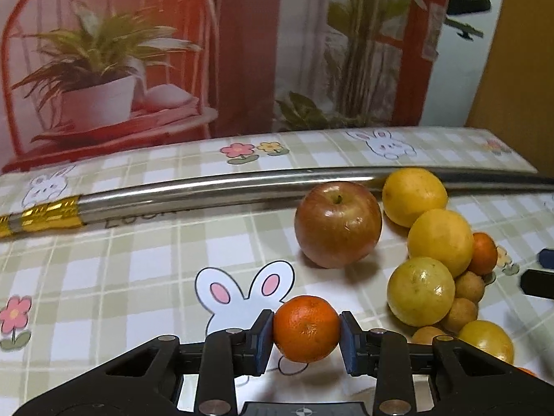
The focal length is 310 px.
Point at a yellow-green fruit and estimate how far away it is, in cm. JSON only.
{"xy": [421, 286], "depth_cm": 18.3}
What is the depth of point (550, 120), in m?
0.43
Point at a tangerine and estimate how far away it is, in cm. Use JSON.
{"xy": [305, 325], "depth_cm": 13.7}
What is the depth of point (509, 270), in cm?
25.3
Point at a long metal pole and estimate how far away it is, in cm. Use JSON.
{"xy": [259, 186], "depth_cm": 26.6}
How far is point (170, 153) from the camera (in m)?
0.34
